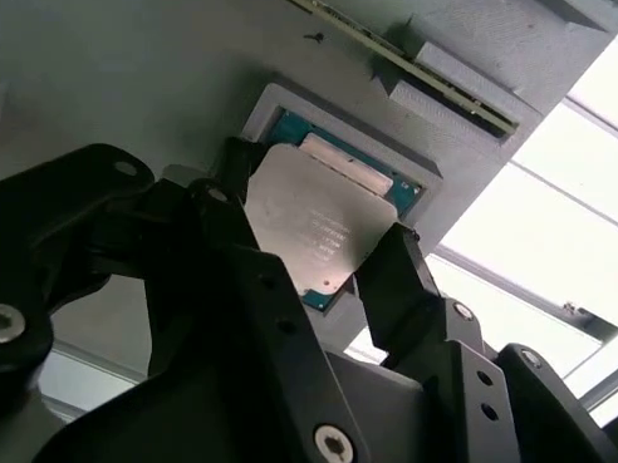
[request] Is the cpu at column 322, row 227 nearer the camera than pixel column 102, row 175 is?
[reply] No.
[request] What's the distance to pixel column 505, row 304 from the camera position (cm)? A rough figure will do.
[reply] 19
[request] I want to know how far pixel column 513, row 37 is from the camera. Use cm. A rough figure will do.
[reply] 13
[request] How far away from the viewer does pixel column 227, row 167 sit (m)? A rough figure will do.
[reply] 0.13
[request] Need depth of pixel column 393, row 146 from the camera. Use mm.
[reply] 143
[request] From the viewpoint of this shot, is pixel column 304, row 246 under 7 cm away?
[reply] No.
